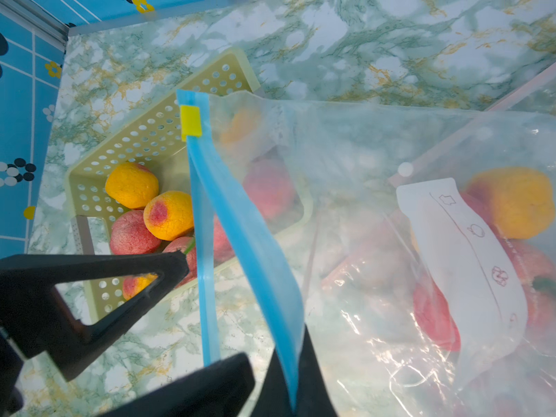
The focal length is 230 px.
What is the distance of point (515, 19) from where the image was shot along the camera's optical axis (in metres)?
0.260

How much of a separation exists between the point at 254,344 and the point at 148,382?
0.173m

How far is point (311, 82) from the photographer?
1.063 feet

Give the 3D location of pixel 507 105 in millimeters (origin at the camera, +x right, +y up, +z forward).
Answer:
(258, 108, 251)

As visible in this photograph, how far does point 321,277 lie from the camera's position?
28.6 centimetres

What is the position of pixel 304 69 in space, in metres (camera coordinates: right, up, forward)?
(0.038, 0.186, 0.329)

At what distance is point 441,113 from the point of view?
0.270 meters

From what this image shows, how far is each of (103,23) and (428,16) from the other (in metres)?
0.589

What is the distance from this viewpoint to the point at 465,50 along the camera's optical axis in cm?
27.2

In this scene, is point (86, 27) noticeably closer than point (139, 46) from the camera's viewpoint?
No

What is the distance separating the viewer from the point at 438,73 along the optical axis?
0.911ft

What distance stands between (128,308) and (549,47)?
0.465 metres

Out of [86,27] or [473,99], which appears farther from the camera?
[86,27]

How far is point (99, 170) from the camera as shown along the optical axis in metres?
0.351

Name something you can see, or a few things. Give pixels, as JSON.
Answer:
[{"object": "zipper strip", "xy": [255, 253]}]

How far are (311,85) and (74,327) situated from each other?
33.3 centimetres

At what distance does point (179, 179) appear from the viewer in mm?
364
